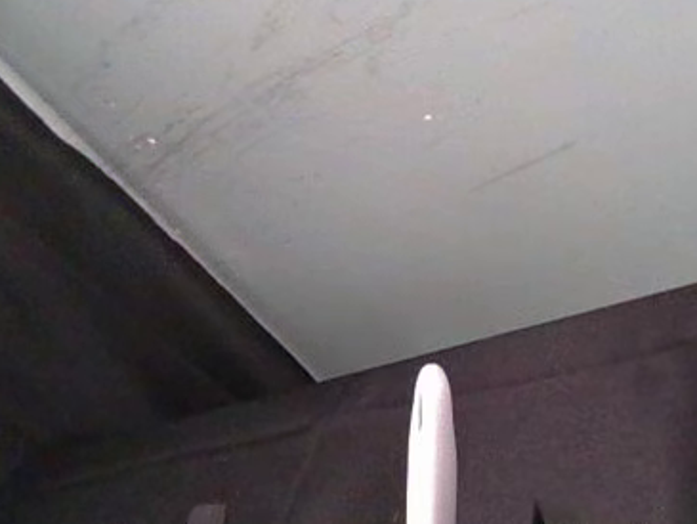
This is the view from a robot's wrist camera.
Input: Does the camera see the spoon at (432, 505) from a shorter distance than the surface at (230, 240)?
Output: Yes.
Input: Tell me the distance from the camera to the surface at (60, 358). [cm]
Output: Maybe 96.1 cm.
Input: I'd like the distance from the camera to the surface at (168, 350). [cm]
Output: I'd say 102.3 cm.
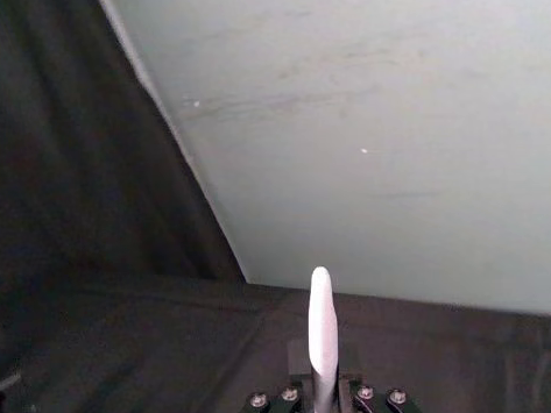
Input: Does the camera see the surface at (34, 254) from a shorter distance than the handle at (322, 346)?
Output: No.
Input: Tell me the distance from the camera to the surface at (425, 7). [cm]
Output: Maybe 59.6 cm.
Input: I'd like the distance from the camera to the surface at (531, 376). [cm]
Output: I'd say 35.5 cm.
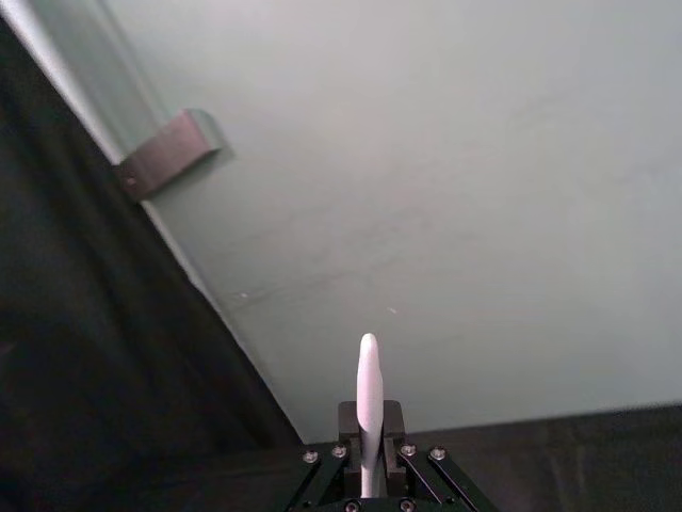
Input: Does the camera see the surface at (343, 132) from a shorter distance than the spoon handle at (368, 400)?
Output: No.
Input: Tell me the distance from the camera to the surface at (571, 486). [cm]
Output: Maybe 37.7 cm.
Input: I'd like the distance from the camera to the surface at (417, 489). [cm]
Output: I'd say 12.9 cm.
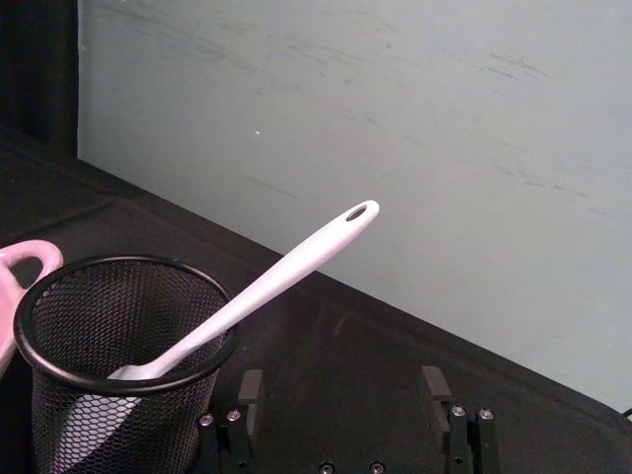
Input: Does the camera see the spoon at (268, 286) from a shorter distance than the surface at (546, 441)?
Output: Yes.
Input: Tell me the distance from the camera to the surface at (140, 239). [cm]
Output: Maybe 39.2 cm.
Input: I'd like the distance from the camera to the surface at (287, 91). [cm]
Output: I'd say 69.6 cm.
